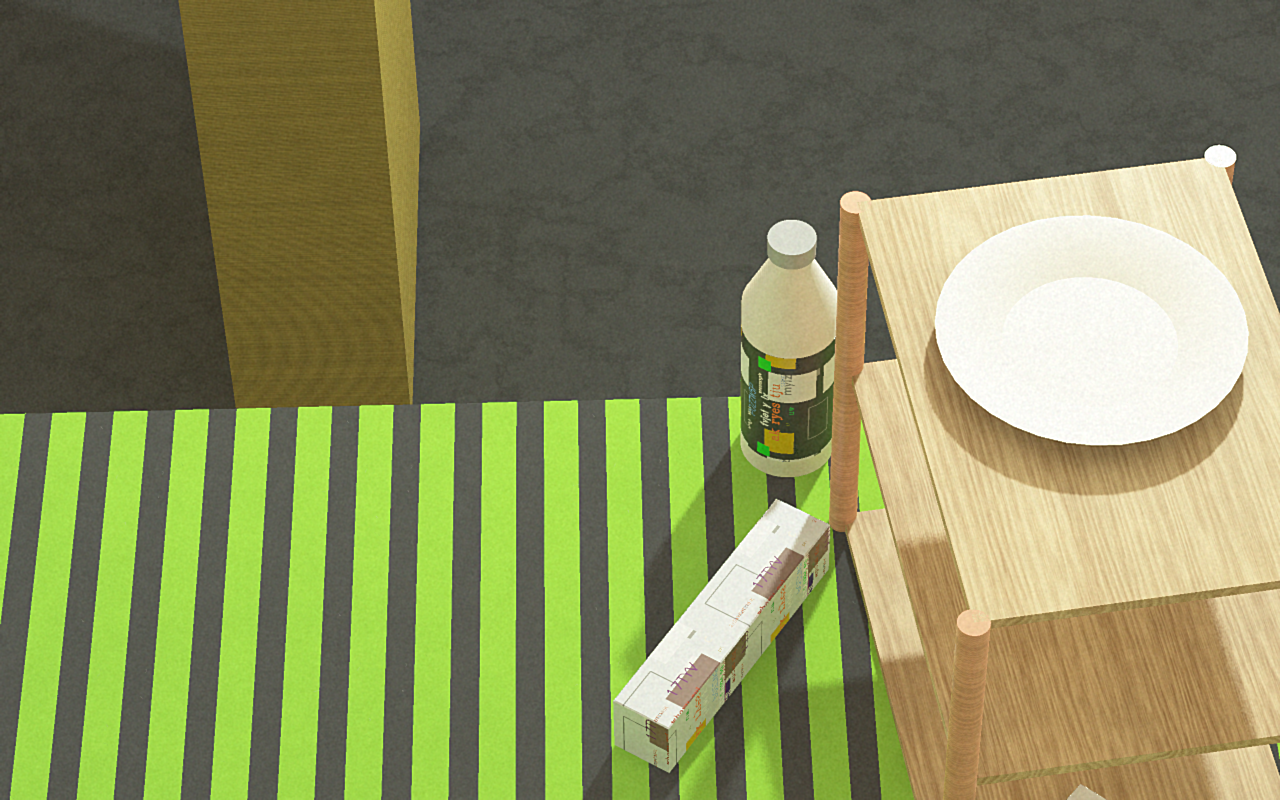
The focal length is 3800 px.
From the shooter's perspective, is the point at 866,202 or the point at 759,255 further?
the point at 759,255

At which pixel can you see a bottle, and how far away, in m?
(788, 357), 2.362 m

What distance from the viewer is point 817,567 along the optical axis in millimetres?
2375

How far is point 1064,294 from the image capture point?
2.15 metres

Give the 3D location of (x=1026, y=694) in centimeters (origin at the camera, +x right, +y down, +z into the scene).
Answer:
(21.8, 16.6, 214.4)

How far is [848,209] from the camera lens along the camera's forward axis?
2.20 metres

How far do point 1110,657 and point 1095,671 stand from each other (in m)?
0.01

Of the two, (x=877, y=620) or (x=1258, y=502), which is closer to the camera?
(x=1258, y=502)

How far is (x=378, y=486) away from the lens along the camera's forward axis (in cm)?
244.7

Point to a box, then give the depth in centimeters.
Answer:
(721,635), 230.5 centimeters

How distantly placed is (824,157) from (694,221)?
0.16m

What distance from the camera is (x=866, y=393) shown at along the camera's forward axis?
229.6 centimetres

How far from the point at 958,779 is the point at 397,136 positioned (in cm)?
145.3

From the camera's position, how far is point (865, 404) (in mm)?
2290

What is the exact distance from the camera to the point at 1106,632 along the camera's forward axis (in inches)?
85.52

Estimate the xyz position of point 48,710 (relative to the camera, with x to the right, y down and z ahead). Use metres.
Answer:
(-0.363, 0.191, 2.331)

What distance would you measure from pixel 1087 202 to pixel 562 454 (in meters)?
0.43

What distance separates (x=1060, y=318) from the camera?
2137 millimetres
